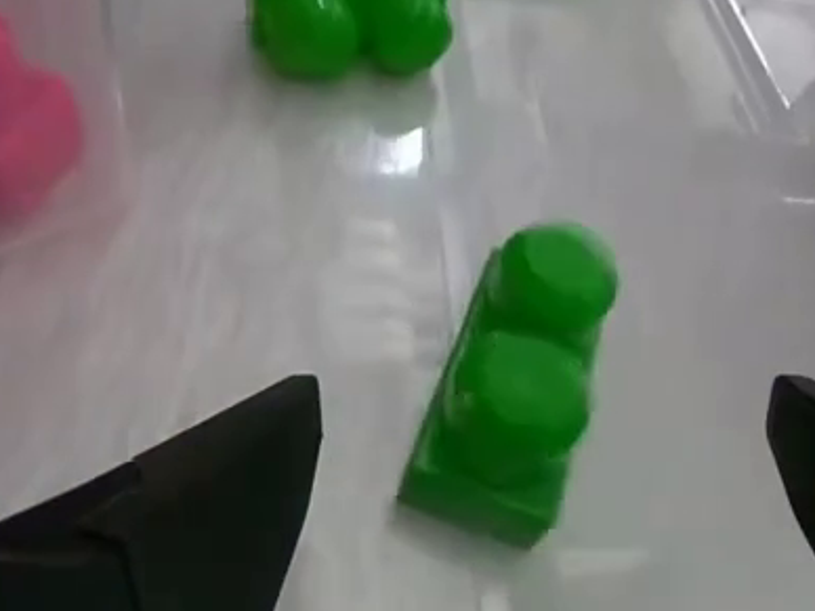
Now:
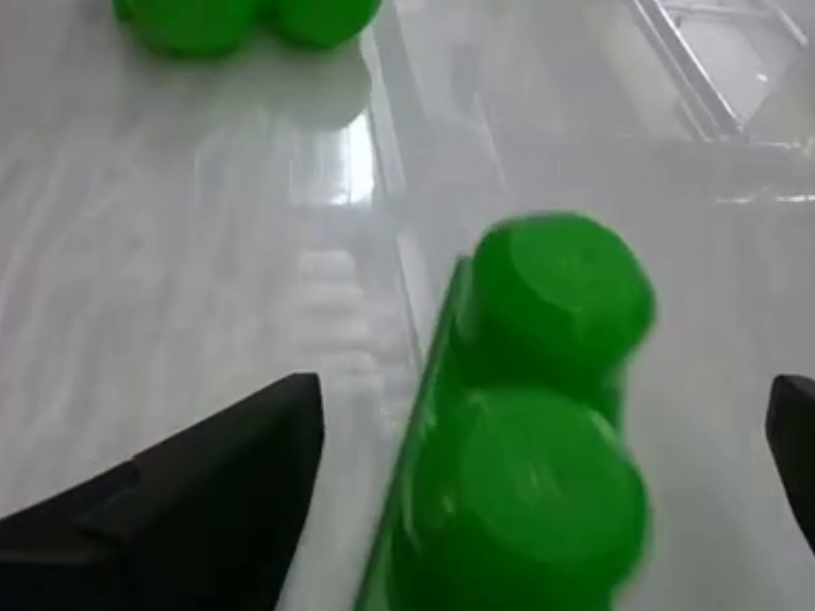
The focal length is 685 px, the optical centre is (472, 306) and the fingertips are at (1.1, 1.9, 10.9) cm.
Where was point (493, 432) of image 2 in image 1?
[502, 357]
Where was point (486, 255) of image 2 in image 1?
[509, 252]
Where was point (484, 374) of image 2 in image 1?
[502, 322]
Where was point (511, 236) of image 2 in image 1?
[527, 240]
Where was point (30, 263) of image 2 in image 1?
[199, 232]
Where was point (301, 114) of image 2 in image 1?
[383, 126]
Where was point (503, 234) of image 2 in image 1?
[521, 238]
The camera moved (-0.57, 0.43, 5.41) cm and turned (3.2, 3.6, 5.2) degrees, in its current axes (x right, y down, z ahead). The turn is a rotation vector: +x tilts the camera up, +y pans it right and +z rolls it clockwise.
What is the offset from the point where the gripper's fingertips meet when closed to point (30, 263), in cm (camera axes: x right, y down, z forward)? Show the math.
In image 1: (199, 232)
Lens distortion: small
With the camera's turn undone = (199, 232) rotated by (-3.2, -3.6, -5.2) degrees = (145, 297)
Disparity in x = 145 - 30 = 115 px
Pixels from centre = 145 - 472 = -327 px
Depth = (focal length * move right - pixels from centre * move ahead) / disparity = (685 * (-0.57) - (-327) * 5.41) / 115 = (-390.45 - (-1769.07)) / 115 = 1378.62 / 115 = 12.0 cm
Right of the camera = (x - centre x) * depth / focal length = (30 - 472) * 12.0 / 685 = -7.7 cm
Down from the camera = (y - centre y) * depth / focal length = (263 - 306) * 12.0 / 685 = -0.8 cm
From the fingertips = (right, down, depth) - fingertips = (-7.7, -0.8, 12.0) - (1.1, 1.9, 10.9) = (-8.8, -2.7, 1.1) cm
Between the fingers? no
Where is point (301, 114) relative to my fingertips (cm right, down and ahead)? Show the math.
In image 1: (383, 126)
Lens distortion: small
With the camera's turn undone = (383, 126) rotated by (-3.2, -3.6, -5.2) degrees = (326, 175)
Disparity in y = 175 - 114 = 61 px
Pixels from centre = 175 - 306 = -131 px
Depth = (focal length * move down - pixels from centre * move ahead) / disparity = (685 * 0.43 - (-131) * 5.41) / 61 = (294.55 - (-708.71)) / 61 = 1003.26 / 61 = 16.4 cm
Right of the camera = (x - centre x) * depth / focal length = (301 - 472) * 16.4 / 685 = -4.1 cm
Down from the camera = (y - centre y) * depth / focal length = (114 - 306) * 16.4 / 685 = -4.6 cm
From the fingertips = (right, down, depth) - fingertips = (-4.1, -4.6, 16.4) - (1.1, 1.9, 10.9) = (-5.2, -6.5, 5.5) cm
Between the fingers? no
